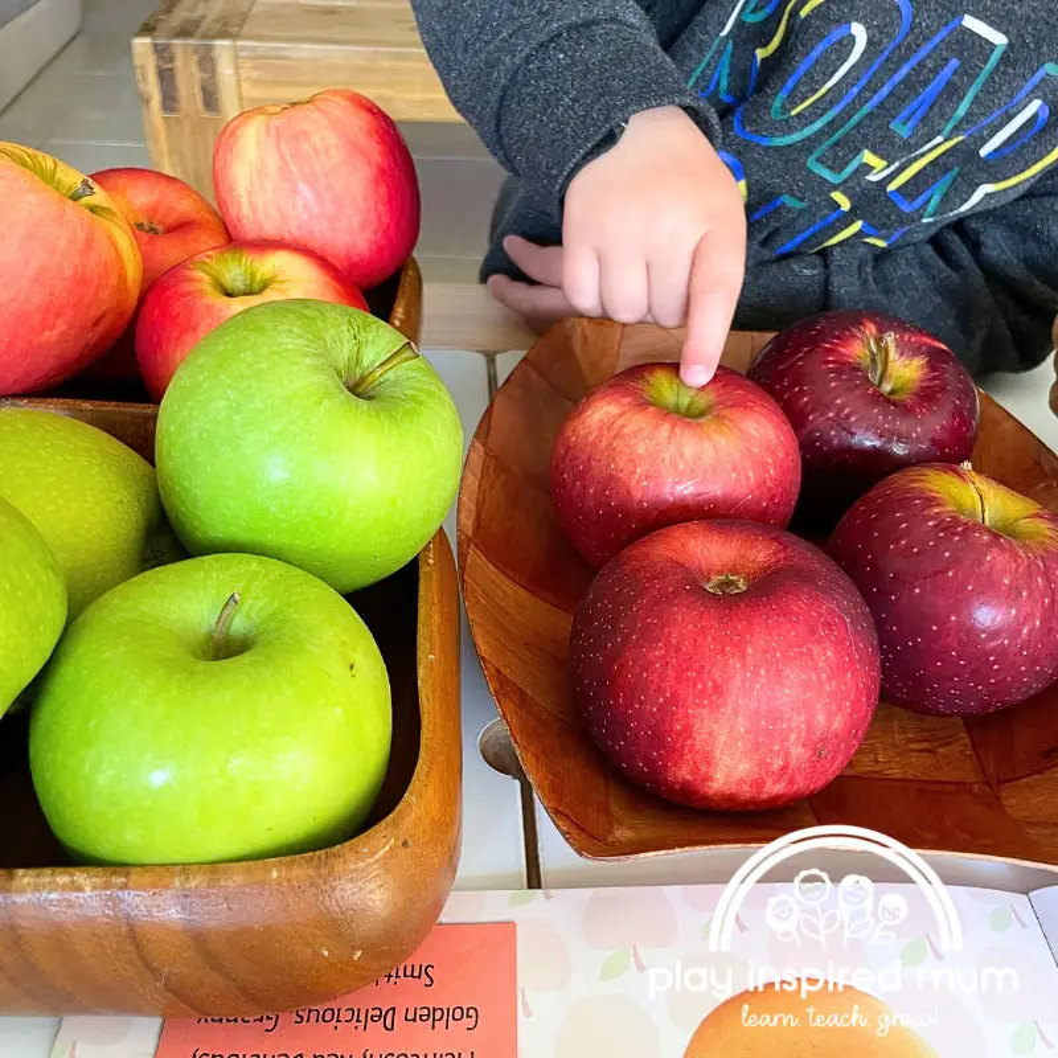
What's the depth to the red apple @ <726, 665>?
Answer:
Approximately 14.2 in.
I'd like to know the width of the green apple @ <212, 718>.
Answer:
Approximately 3.0 in.
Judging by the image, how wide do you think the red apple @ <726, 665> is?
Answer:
Approximately 2.8 in.
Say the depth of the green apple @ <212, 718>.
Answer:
Approximately 12.2 in.
